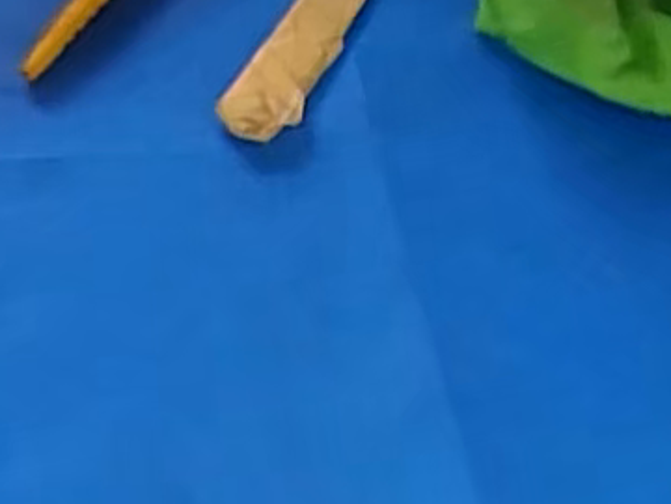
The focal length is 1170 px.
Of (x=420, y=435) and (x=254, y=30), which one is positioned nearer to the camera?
(x=420, y=435)

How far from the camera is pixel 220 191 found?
38.1 cm

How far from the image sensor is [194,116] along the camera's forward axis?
385 mm

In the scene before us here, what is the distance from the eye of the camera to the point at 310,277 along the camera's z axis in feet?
1.219

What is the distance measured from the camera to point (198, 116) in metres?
0.385

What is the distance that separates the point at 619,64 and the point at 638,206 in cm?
4.7

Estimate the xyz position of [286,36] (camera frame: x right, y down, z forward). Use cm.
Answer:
(-1.7, -7.4, 39.8)

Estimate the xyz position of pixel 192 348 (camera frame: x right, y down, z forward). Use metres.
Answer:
(-0.044, 0.030, 0.360)

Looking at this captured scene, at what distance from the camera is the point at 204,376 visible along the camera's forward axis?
1.172 feet

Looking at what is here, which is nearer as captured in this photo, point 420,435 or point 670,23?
point 420,435

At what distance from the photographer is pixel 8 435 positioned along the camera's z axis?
1.131 ft

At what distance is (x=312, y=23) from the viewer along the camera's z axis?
15.78 inches

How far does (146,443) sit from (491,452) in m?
0.102

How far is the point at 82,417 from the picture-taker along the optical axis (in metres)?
0.349

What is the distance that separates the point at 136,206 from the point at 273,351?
0.216 ft

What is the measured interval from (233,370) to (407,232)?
0.233 ft

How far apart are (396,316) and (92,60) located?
135 millimetres

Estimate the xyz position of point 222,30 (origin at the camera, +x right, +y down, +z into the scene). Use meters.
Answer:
(-0.039, -0.076, 0.398)

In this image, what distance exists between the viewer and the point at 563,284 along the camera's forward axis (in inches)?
14.83

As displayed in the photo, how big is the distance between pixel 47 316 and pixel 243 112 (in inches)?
3.61
